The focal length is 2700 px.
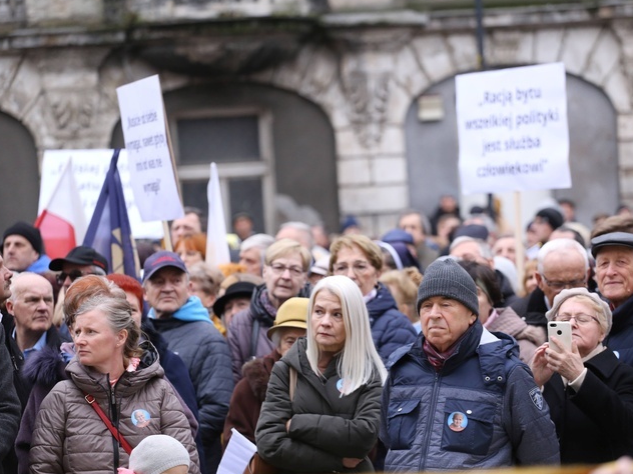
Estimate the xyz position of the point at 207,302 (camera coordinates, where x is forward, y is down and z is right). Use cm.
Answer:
(1789, 43, -72)

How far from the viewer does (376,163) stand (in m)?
38.5

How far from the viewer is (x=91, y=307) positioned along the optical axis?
38.7 ft

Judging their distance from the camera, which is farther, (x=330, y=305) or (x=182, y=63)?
(x=182, y=63)

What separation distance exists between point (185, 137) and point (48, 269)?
21.4 m

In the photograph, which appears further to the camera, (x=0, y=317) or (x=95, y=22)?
(x=95, y=22)

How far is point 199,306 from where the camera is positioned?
15.2 m

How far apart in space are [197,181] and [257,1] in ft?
10.0

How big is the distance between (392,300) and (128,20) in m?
22.5

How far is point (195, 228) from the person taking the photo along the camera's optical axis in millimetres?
22756

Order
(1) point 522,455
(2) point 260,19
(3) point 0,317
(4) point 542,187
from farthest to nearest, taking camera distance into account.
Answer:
(2) point 260,19 → (4) point 542,187 → (3) point 0,317 → (1) point 522,455

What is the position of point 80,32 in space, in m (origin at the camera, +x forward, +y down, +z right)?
(36.67, -2.78, -3.20)

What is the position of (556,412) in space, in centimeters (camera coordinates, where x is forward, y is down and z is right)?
(1178, 77, 105)

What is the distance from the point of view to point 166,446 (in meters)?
11.1

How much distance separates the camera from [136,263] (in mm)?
18476

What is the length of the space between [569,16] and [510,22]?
849mm

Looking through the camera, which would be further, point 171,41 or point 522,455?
point 171,41

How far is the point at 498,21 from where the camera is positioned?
1509 inches

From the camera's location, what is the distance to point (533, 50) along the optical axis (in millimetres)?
38670

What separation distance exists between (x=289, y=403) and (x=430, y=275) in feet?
4.09

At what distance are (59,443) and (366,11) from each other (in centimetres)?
2652

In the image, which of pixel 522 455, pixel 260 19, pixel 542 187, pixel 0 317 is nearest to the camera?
pixel 522 455

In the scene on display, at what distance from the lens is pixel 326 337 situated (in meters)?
12.2
